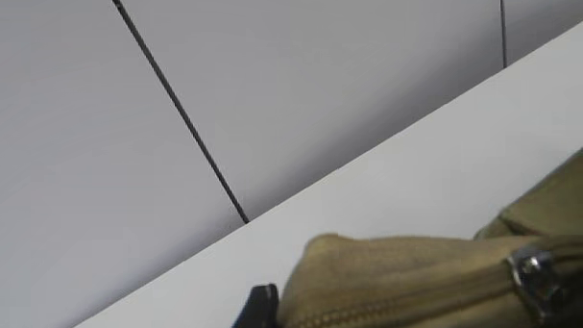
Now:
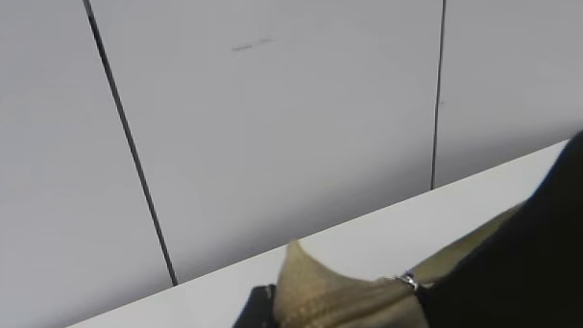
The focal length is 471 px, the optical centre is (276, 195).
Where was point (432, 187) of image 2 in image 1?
[504, 63]
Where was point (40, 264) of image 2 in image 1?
[112, 225]
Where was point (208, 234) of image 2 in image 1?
[268, 165]
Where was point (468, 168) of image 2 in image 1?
[544, 33]
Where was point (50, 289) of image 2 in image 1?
[128, 247]
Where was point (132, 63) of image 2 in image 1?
out of view
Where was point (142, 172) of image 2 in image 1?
[187, 115]
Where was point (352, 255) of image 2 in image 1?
[425, 158]
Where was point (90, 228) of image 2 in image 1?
[150, 182]
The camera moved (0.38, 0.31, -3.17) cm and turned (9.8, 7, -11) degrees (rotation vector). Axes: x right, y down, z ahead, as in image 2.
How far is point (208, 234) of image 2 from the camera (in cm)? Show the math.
Match in image 1: (268, 165)
Lens distortion: small
With the camera's turn undone = (268, 165) rotated by (-9.8, -7, 11) degrees = (208, 239)
Parallax in y = 239 − 234 = 5 px, too small to triangulate
Estimated depth ≈ 54.5 cm
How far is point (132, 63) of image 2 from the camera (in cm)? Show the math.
Match in image 1: out of view, so can't triangulate
Estimated depth ≈ 42.4 cm
